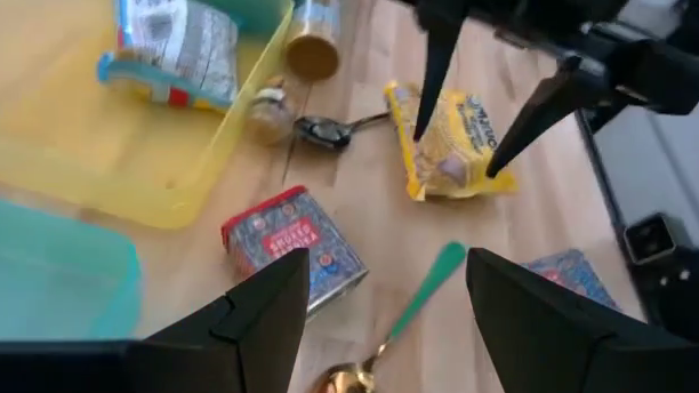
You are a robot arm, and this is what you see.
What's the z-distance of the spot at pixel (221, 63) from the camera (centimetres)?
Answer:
about 32.2 cm
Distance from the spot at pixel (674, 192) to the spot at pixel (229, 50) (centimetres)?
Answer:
about 253.1 cm
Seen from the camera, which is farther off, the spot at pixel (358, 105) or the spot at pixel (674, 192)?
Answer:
the spot at pixel (674, 192)
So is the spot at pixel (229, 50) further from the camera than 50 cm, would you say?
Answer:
nope
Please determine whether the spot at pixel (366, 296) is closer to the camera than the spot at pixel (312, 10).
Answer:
yep
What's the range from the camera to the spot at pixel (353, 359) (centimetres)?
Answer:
about 25.9 cm
